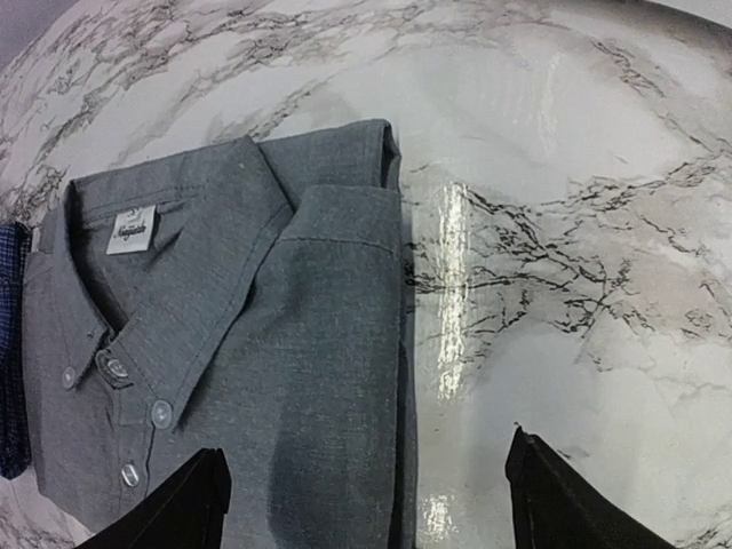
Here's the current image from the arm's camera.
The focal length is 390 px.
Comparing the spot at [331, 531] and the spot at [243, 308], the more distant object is the spot at [243, 308].
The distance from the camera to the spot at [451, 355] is 144 mm.
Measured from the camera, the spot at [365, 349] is 125 mm away.
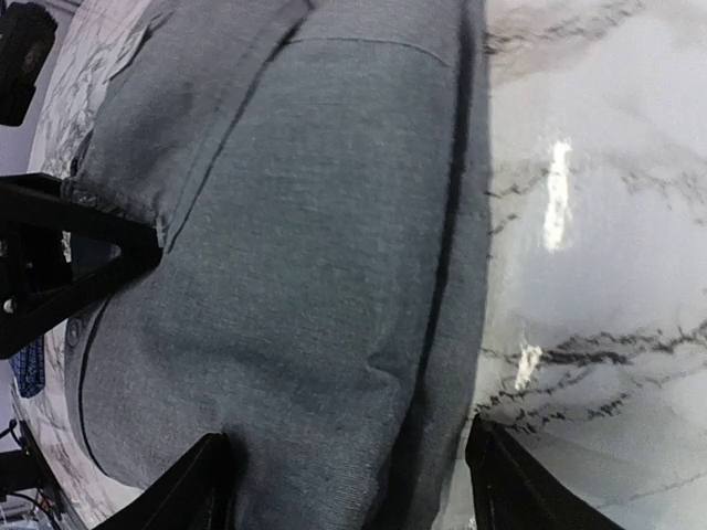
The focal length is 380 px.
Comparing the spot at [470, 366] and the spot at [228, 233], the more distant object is the spot at [228, 233].
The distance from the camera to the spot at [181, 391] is 117 mm.
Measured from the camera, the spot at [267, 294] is 112 mm away.
